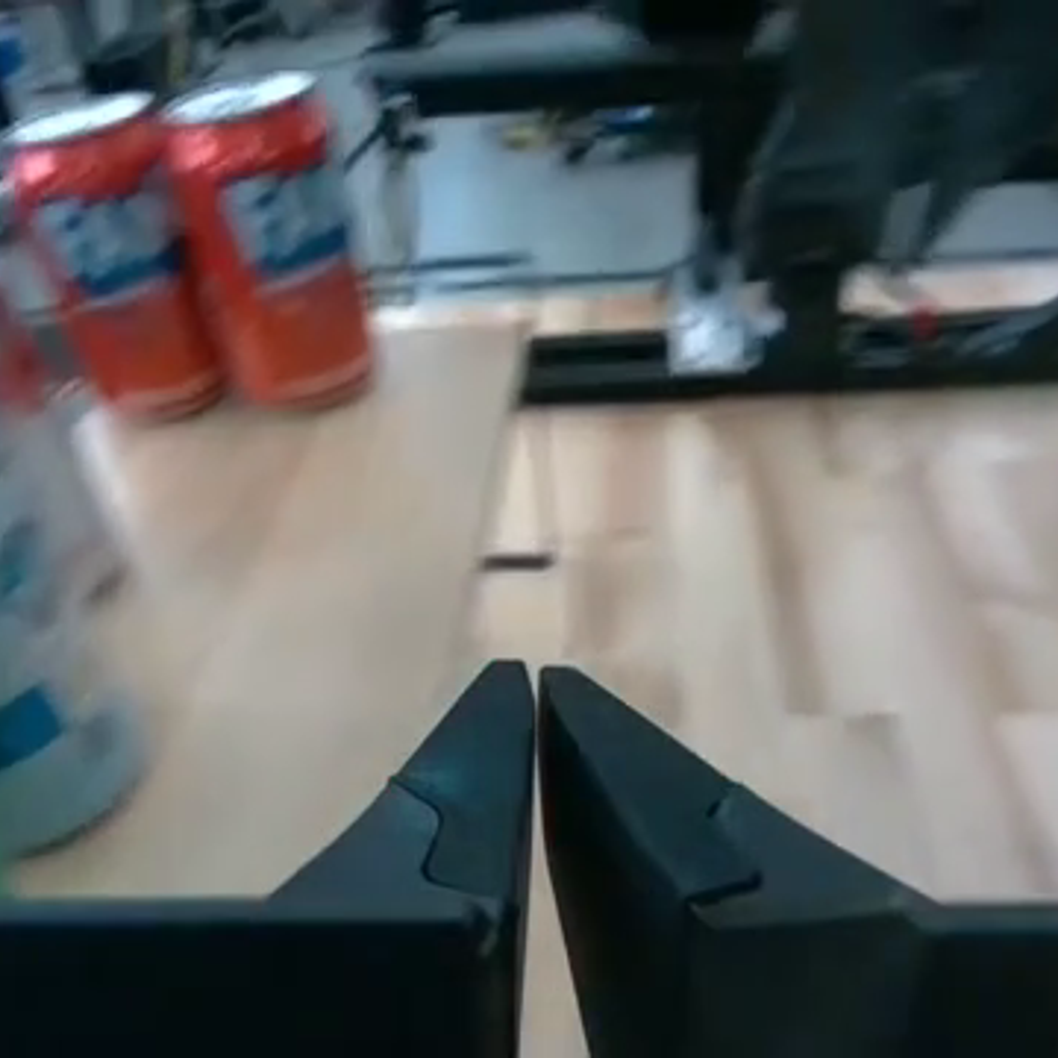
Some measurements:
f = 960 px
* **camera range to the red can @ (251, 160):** 0.338m
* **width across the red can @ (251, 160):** 0.061m
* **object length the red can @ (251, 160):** 0.122m
